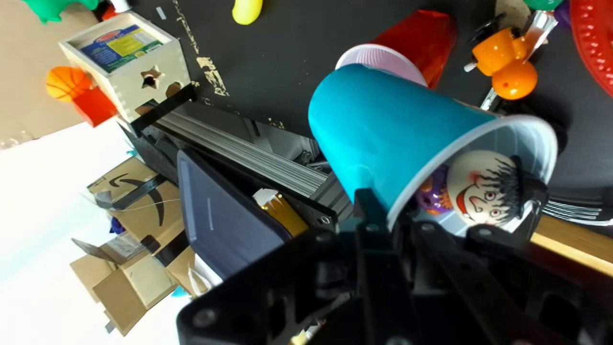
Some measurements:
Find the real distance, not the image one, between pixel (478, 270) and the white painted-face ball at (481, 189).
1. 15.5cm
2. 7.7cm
2
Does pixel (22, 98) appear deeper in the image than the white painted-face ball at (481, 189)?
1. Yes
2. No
1
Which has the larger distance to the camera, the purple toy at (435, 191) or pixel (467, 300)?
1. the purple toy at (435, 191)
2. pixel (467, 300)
1
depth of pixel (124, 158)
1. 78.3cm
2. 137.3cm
2
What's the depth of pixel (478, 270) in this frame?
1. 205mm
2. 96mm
2
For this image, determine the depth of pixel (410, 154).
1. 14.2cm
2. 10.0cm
1
